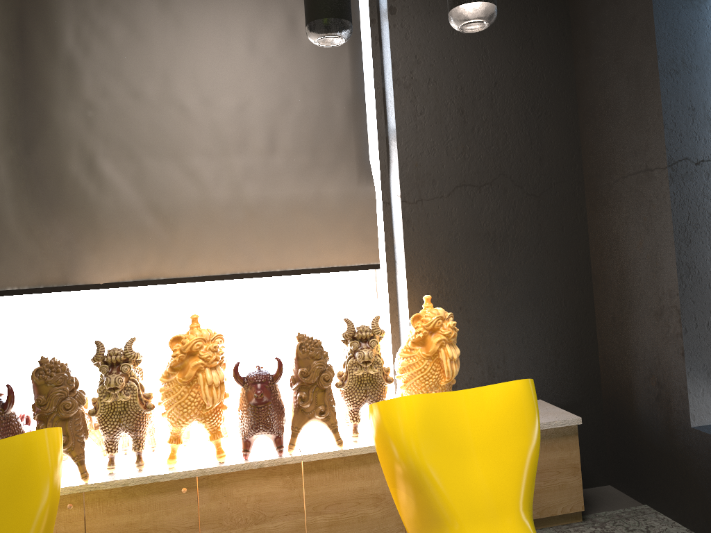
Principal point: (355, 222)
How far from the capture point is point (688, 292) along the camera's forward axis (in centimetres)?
287

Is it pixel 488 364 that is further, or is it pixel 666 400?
pixel 488 364

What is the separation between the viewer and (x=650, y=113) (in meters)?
2.98

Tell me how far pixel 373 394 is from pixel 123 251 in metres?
1.49

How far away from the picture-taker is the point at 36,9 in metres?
3.18

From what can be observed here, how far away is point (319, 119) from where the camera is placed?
137 inches

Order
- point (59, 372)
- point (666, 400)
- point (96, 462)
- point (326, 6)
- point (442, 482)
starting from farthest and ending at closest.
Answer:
point (666, 400), point (96, 462), point (59, 372), point (442, 482), point (326, 6)

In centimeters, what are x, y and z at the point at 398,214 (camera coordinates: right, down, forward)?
(24, -4, 337)

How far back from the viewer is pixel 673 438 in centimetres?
294

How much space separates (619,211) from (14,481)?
115 inches

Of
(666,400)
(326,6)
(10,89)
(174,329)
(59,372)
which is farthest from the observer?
(174,329)

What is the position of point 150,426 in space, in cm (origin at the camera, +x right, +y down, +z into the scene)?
(-95, 95, 285)

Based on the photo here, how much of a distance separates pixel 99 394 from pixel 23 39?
1.87 m

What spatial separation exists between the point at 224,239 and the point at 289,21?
4.23ft

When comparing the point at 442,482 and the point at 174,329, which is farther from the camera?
the point at 174,329

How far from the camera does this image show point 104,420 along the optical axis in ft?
8.53

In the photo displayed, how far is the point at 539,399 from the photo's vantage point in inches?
134

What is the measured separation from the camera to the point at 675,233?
2.87 m

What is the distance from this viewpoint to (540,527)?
298 cm

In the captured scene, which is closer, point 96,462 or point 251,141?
point 96,462

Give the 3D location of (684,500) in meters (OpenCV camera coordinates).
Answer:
(1.55, 1.31, 2.89)

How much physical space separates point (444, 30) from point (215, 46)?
1.27 metres

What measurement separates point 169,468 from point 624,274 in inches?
95.6
